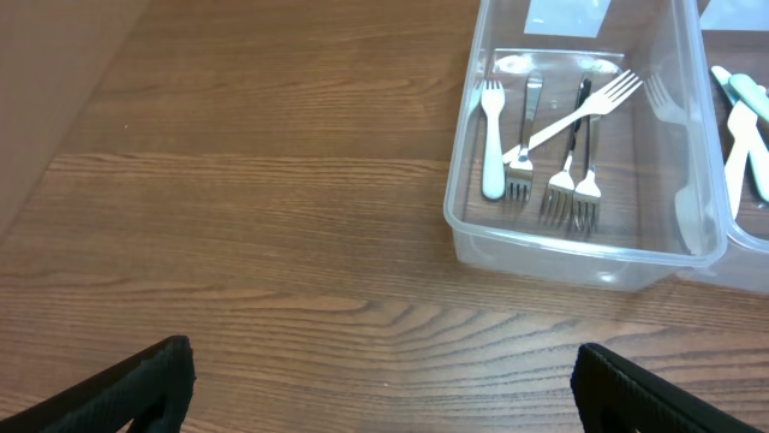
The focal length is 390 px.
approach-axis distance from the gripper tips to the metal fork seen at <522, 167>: 0.314 meters.
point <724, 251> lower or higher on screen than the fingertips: Higher.
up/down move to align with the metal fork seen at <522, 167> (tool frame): 0.059 meters down.
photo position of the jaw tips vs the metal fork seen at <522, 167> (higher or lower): Lower.
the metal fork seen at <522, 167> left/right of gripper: Right.
